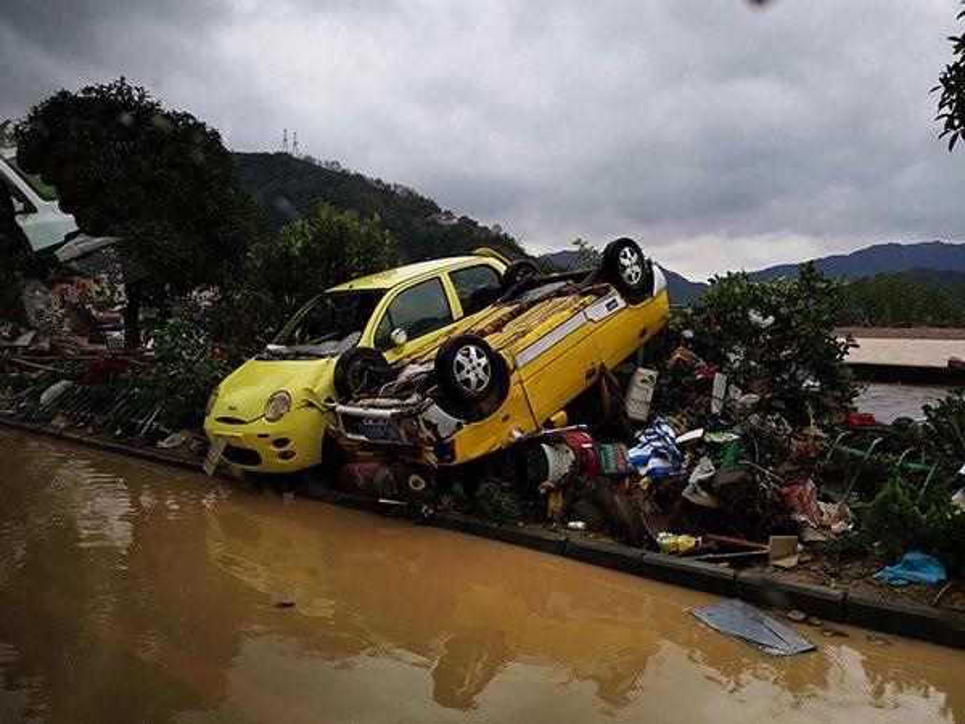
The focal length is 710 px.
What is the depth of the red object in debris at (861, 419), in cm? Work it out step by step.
Opposite edges: (845, 422), (876, 419)
Physical size: about 29.5 cm
Size in the image = sqrt((876 - 845)^2 + (422 - 419)^2) = 31 px
Distance = focal length * physical size / size in the image = 710 * 29.5 / 31 = 675.6 cm
